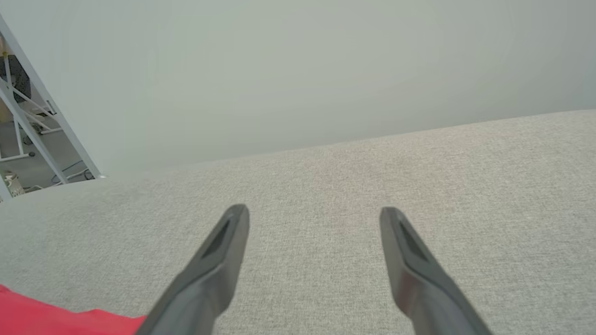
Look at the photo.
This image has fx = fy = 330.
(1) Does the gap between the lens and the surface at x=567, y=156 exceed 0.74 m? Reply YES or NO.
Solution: NO
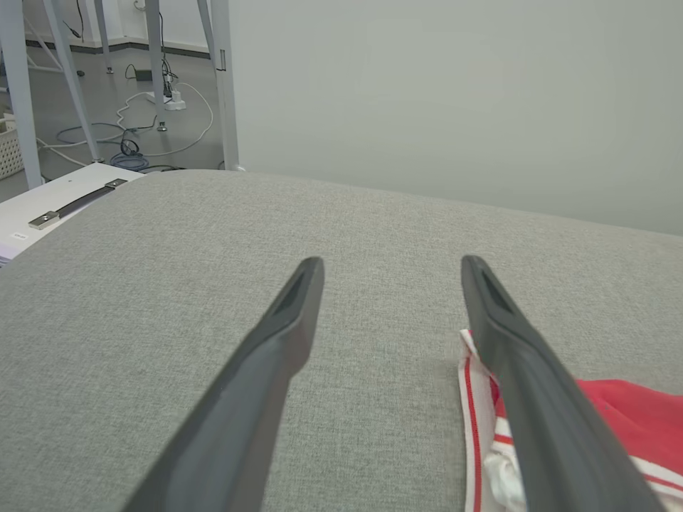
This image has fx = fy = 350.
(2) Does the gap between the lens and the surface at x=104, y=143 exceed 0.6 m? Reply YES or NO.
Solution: YES
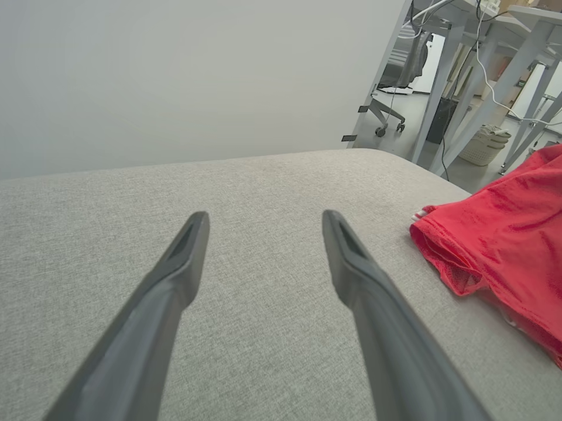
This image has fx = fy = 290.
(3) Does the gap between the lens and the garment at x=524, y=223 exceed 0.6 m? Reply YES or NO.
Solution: NO
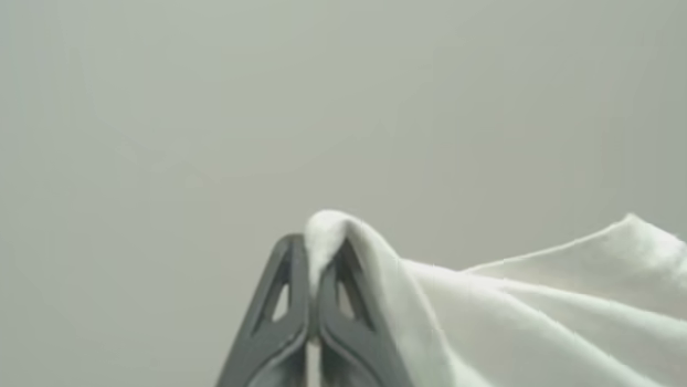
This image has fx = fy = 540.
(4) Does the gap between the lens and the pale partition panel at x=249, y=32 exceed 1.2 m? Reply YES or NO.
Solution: NO
